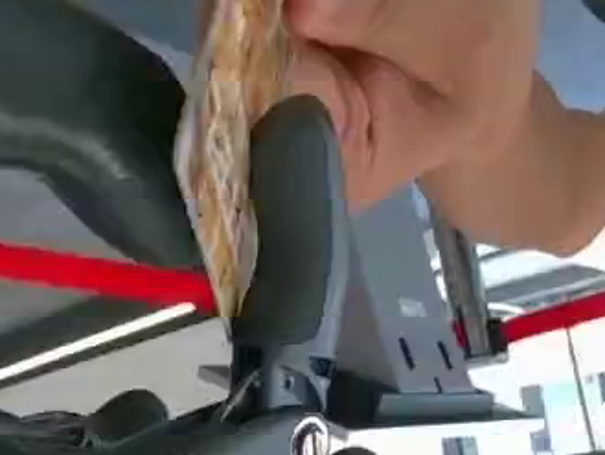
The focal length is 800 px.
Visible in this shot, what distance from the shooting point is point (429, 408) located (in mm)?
1100

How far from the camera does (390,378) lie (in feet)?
3.659

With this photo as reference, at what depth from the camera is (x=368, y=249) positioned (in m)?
1.183

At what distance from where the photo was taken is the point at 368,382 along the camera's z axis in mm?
1110

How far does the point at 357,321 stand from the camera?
3.773 feet

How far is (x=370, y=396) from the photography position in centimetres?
107.4

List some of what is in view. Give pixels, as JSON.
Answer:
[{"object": "card", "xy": [239, 72]}]

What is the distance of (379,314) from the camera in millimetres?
1155
